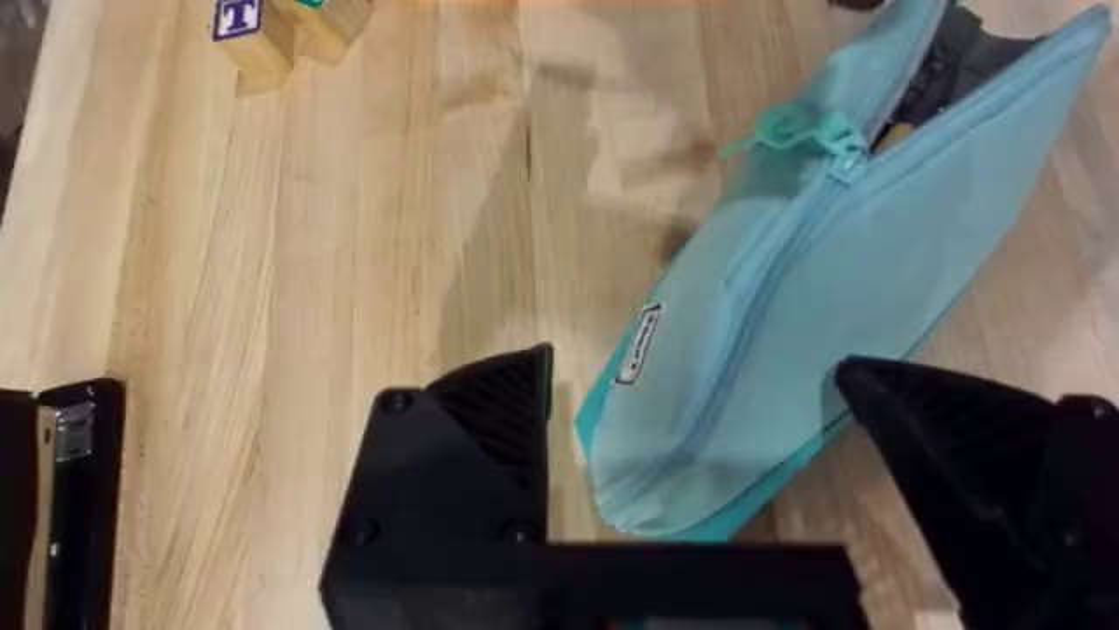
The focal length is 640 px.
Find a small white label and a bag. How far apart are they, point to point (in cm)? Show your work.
Small white label: at (651, 314), depth ≈ 23.8 cm
Bag: at (822, 270), depth ≈ 19.7 cm
Gap across the image ≈ 4.8 cm
Depth gap = 23.8 − 19.7 = 4.1 cm
Distance = √(gap across the image² + depth gap²) = √(4.8² + 4.1²) = 6.3 cm
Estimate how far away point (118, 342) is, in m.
0.334
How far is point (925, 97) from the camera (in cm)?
22.0
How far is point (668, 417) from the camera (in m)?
0.198
